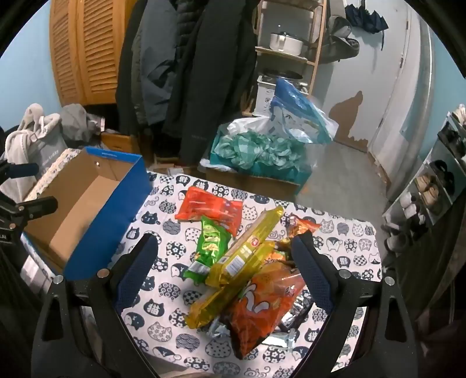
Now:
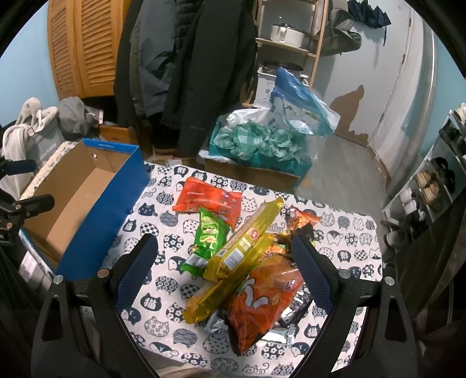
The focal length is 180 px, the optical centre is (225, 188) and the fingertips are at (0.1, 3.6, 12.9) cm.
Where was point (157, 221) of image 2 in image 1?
[160, 229]
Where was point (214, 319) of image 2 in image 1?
[216, 324]
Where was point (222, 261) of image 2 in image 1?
[224, 268]
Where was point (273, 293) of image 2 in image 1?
[273, 298]
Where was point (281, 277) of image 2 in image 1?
[281, 282]
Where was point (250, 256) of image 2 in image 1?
[251, 263]
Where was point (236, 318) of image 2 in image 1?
[238, 323]
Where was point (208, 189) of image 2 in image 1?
[210, 198]
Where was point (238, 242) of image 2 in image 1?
[239, 250]
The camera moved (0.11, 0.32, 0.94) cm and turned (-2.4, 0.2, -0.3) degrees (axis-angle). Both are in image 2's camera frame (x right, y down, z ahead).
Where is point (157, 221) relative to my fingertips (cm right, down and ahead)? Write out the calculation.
Same point in image 1: (160, 229)
Lens distortion: small
Corrected for the turn = (160, 229) rotated by (2.4, -0.2, 0.3) degrees = (160, 221)
Disparity in x = 160 - 157 = 3 px, too small to triangulate
Depth ≈ 35.5 cm
Right of the camera ≈ -14.3 cm
Down from the camera ≈ 7.0 cm
From the fingertips = (right, down, depth) - fingertips = (-14.3, 7.0, 35.5) - (0.1, 3.6, 12.9) = (-14.4, 3.4, 22.6) cm
Would closing now pinch that exact spot? no
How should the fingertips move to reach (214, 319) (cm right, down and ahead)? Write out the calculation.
Same point in image 1: (216, 324)
Lens distortion: too large to triangulate
Depth ≈ 23.5 cm
Right of the camera ≈ -1.9 cm
Down from the camera ≈ 21.4 cm
From the fingertips = (right, down, depth) - fingertips = (-1.9, 21.4, 23.5) - (0.1, 3.6, 12.9) = (-2.0, 17.8, 10.6) cm
Would closing now pinch that exact spot? no
